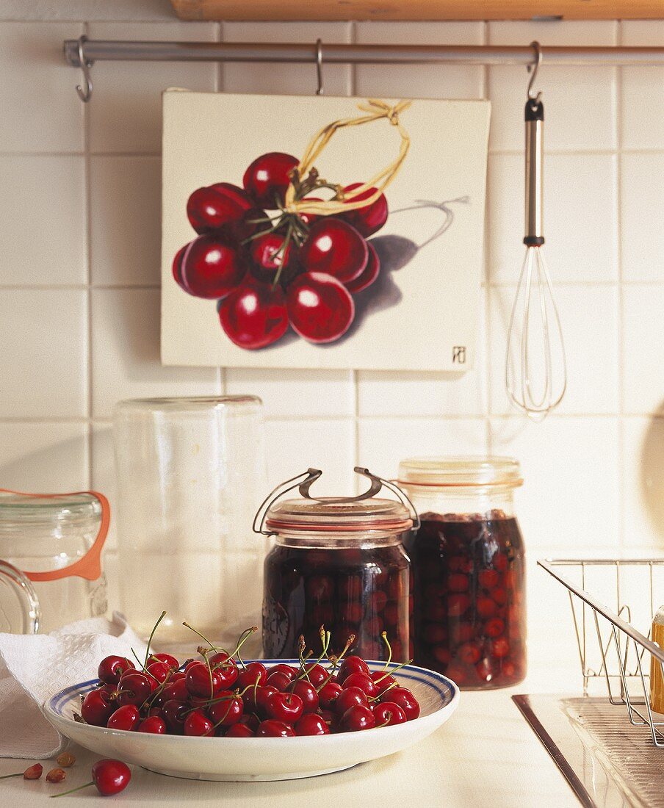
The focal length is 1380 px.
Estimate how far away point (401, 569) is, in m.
1.037
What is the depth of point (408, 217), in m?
1.174
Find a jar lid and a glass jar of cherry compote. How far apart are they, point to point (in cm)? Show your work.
Jar lid: pixel (339, 515), depth ≈ 101.5 cm
Glass jar of cherry compote: pixel (468, 568), depth ≈ 106.0 cm
Gap in the image plane ≈ 10.9 cm
Depth gap = 106.0 − 101.5 = 4.5 cm
Total distance = √(gap in the image plane² + depth gap²) = √(10.9² + 4.5²) = 11.8 cm
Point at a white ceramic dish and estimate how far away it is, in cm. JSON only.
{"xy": [260, 750], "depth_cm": 84.4}
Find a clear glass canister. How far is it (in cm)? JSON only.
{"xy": [191, 515], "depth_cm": 111.6}
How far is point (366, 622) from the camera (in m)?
1.014
